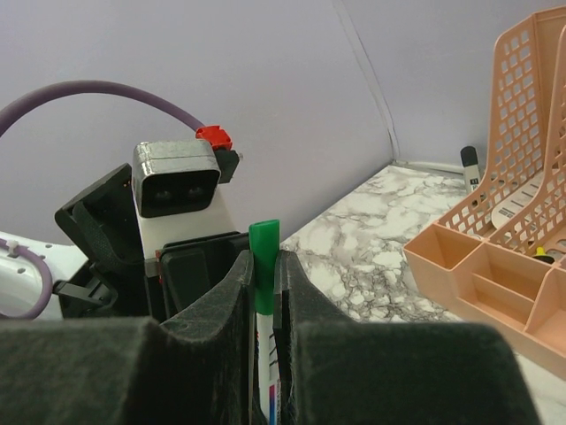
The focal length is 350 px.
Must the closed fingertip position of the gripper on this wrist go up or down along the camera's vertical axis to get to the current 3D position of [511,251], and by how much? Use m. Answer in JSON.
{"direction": "down", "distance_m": 0.025}

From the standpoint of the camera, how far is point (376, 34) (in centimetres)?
74.4

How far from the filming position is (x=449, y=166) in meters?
0.762

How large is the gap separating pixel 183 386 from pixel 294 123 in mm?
783

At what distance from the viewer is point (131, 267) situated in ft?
0.843

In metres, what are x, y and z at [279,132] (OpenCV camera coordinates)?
(-0.013, -0.183, 0.783)

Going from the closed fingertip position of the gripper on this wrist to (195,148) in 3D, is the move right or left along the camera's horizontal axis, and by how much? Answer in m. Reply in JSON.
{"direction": "left", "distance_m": 0.041}

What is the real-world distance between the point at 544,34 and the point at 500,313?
1.256 feet

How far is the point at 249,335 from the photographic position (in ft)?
0.362

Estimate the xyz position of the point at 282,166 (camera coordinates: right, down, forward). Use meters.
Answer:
(-0.005, -0.111, 0.807)

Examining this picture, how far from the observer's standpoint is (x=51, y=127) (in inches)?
23.40

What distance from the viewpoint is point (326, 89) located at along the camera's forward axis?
80.4 cm

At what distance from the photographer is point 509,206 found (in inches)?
21.06

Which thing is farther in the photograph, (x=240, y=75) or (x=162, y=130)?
(x=240, y=75)

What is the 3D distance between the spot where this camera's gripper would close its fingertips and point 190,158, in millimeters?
72

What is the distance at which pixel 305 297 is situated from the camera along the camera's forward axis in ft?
0.303

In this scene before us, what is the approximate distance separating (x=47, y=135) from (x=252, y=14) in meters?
0.447

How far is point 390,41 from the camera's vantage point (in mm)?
720

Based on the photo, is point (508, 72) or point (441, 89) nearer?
point (508, 72)

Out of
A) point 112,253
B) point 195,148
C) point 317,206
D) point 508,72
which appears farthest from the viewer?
point 317,206

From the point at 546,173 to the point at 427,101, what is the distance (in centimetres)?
34.4

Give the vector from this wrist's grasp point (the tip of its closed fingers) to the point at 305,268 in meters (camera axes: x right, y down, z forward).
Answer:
(0.048, 0.090, 0.547)

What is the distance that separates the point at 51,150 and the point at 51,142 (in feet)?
0.051

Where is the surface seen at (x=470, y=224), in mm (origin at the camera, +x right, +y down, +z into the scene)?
(284, 16, 530)

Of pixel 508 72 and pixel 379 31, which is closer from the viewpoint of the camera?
pixel 508 72

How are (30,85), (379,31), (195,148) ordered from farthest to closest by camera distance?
(379,31), (30,85), (195,148)

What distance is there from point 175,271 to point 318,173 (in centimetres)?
69.5
